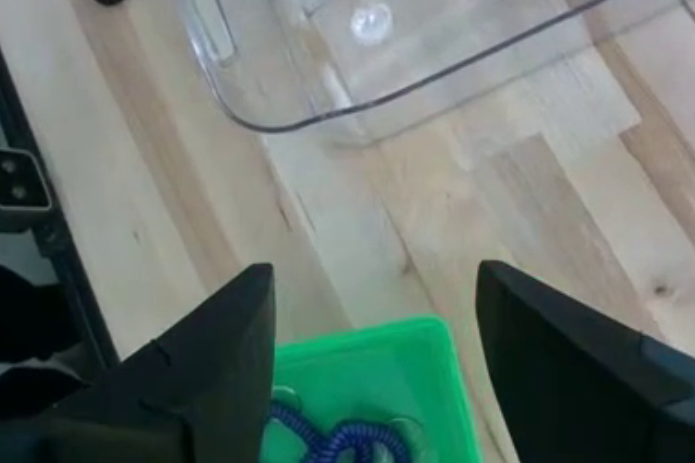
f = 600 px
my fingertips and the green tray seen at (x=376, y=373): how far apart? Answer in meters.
~0.214 metres.
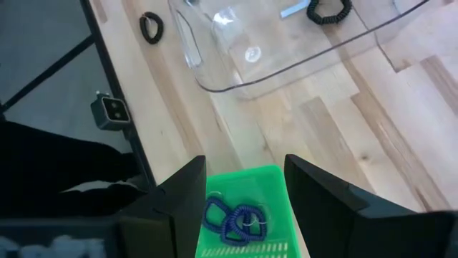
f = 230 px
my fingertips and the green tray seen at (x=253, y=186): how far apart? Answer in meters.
~0.214 metres.
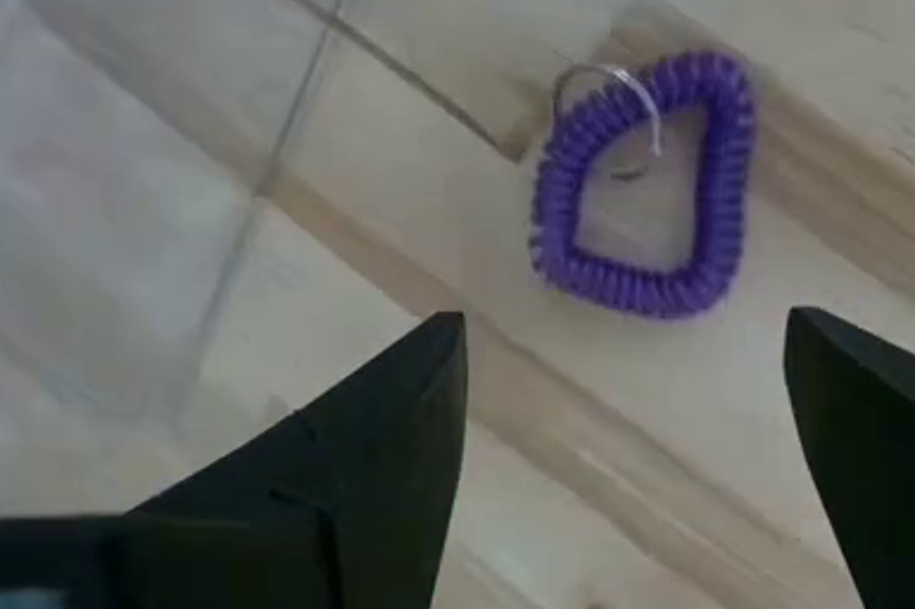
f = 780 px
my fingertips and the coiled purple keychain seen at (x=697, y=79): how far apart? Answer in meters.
~0.055 metres.
